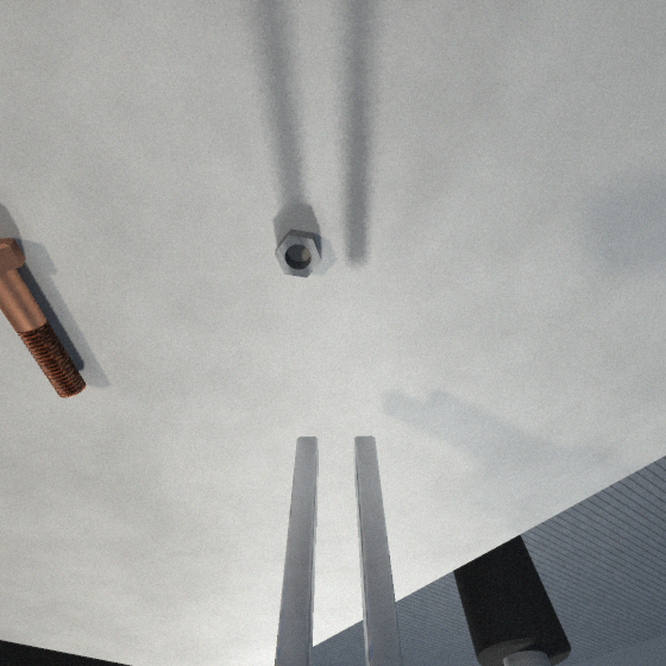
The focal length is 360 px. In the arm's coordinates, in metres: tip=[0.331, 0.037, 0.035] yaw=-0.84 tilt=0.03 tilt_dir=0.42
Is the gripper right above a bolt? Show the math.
Bolt: at (35, 324)
Going straight down, the gripper lands at: (334, 366)
Gap right in the image ≈ -0.124 m
Gap up in the image ≈ 0.035 m
Image right, in the arm's axes = (cos(yaw), sin(yaw)) = (cos(-0.84), sin(-0.84)) = (0.667, -0.745)
Image up, in the arm's axes = (-sin(yaw), cos(yaw)) = (0.745, 0.667)
Move = gap right × image right + gap up × image up = -0.124 × (0.667, -0.745) + 0.035 × (0.745, 0.667) = (-0.057, 0.116) m
Target = tip + move = (0.331, 0.037) + (-0.057, 0.116) = (0.274, 0.153) m
Length of the move = √((-0.057)² + 0.116²) = 0.129 m
Lined up (within 0.02 m)? 0.129 ≥ 0.02, so no
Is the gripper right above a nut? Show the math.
Nut: at (294, 264)
Going straight down, the gripper lands at: (334, 366)
Gap right in the image ≈ -0.016 m
Gap up in the image ≈ 0.056 m
Image right, in the arm's axes = (cos(yaw), sin(yaw)) = (cos(-0.84), sin(-0.84)) = (0.667, -0.745)
Image up, in the arm's axes = (-sin(yaw), cos(yaw)) = (0.745, 0.667)
Move = gap right × image right + gap up × image up = -0.016 × (0.667, -0.745) + 0.056 × (0.745, 0.667) = (0.031, 0.049) m
Target = tip + move = (0.331, 0.037) + (0.031, 0.049) = (0.362, 0.086) m
Length of the move = √(0.031² + 0.049²) = 0.058 m
Lined up (within 0.02 m)? 0.058 ≥ 0.02, so no
